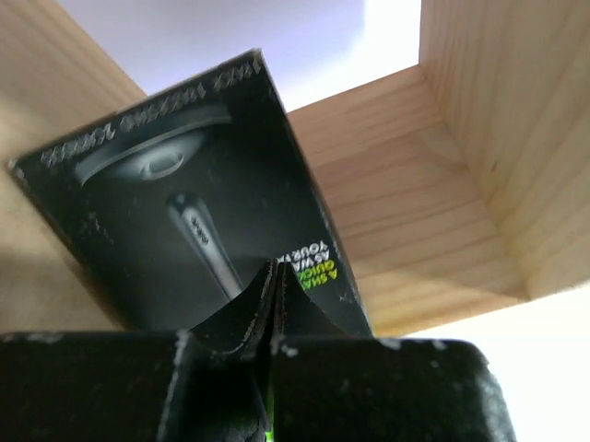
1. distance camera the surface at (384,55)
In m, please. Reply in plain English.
The depth is 0.360 metres.
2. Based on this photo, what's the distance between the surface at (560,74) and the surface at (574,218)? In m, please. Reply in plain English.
~0.059 metres
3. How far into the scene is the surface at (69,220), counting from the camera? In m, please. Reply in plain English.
That's 0.141 metres.
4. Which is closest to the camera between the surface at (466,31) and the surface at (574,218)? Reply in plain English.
Pretty sure it's the surface at (574,218).
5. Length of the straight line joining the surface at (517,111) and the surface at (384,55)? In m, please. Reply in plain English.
About 0.226 metres.
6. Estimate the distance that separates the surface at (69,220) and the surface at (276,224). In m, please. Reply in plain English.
approx 0.081 metres
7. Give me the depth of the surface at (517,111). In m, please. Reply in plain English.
About 0.167 metres from the camera.
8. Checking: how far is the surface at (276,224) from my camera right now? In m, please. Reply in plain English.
Its depth is about 0.153 metres.
